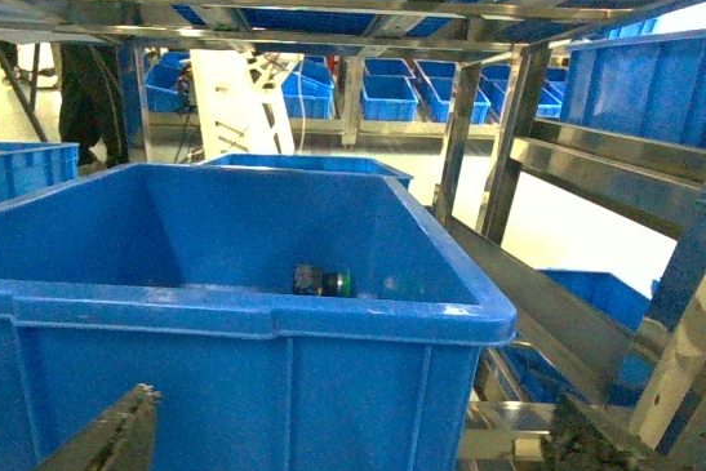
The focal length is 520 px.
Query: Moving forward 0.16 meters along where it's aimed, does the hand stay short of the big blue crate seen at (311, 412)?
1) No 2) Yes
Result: 1) No
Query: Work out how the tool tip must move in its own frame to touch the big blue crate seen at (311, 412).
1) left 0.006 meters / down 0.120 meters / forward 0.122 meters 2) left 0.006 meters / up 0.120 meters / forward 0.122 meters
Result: 1) left 0.006 meters / down 0.120 meters / forward 0.122 meters
